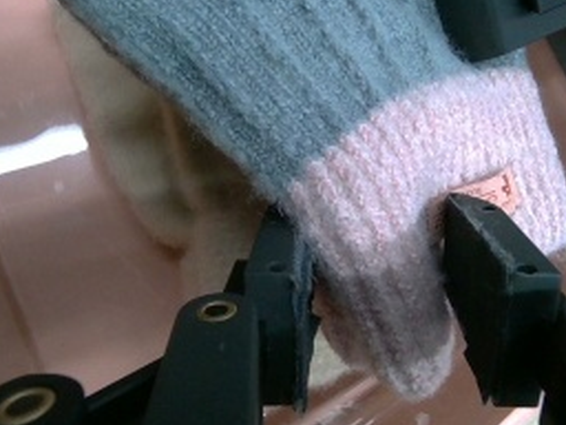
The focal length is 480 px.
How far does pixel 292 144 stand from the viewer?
8.9 centimetres

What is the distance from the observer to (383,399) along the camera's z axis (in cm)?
18.8

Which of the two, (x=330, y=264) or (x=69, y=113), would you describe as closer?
(x=330, y=264)

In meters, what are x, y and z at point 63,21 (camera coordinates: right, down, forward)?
(-0.078, -0.068, 0.179)

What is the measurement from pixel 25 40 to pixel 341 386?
16.8cm

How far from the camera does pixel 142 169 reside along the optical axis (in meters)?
0.177

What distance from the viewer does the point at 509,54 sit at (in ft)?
0.375

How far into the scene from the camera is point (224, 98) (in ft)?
0.284

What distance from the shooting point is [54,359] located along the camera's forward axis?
0.512ft

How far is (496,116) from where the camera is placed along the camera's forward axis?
0.334 feet

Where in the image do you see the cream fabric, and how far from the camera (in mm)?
(147, 180), 177 mm

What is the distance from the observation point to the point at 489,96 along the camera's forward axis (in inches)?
3.96

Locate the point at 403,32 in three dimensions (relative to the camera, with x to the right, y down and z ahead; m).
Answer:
(0.024, -0.037, 0.094)

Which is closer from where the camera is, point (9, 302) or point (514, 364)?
point (514, 364)

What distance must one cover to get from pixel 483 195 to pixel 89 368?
130mm

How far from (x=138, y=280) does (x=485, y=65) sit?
0.129 metres

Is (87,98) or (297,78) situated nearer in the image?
(297,78)

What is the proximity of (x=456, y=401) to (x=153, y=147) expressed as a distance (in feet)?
0.526
